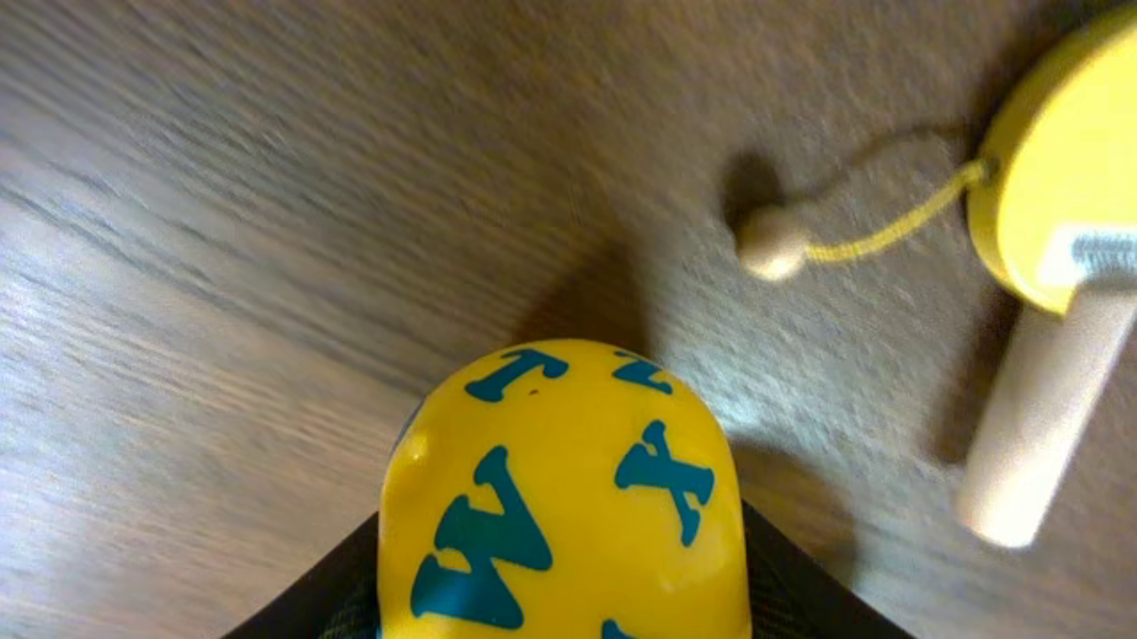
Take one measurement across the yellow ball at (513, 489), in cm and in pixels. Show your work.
Physical size ≈ 4.8 cm
Endpoints: (382, 489), (738, 489)
Apparent size = 738 - 382 = 356 px
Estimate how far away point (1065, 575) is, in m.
0.158
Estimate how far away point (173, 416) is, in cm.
11.7
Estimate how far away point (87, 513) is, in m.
0.129
